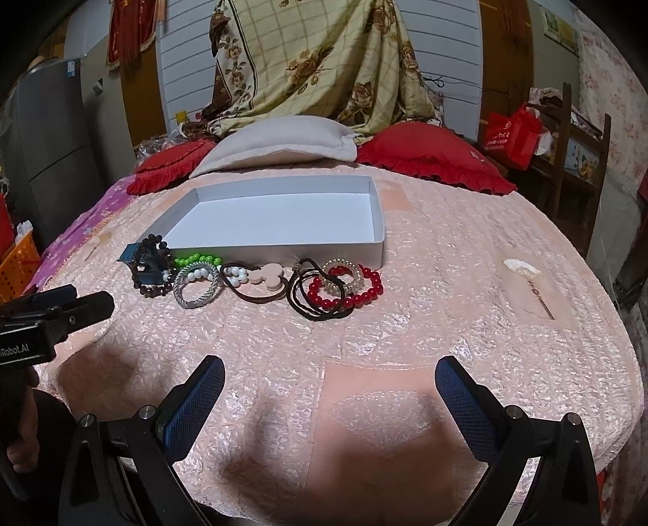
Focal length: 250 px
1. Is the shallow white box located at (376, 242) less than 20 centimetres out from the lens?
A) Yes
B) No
B)
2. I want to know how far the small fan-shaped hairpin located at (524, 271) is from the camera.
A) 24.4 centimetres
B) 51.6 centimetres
A)
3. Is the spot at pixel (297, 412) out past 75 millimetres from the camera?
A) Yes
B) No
A)
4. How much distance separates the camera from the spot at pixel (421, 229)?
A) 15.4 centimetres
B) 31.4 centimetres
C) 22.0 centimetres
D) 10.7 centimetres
B)
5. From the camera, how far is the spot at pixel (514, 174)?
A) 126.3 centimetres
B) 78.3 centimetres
B)
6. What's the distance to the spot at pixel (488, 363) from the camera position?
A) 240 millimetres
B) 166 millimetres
B)
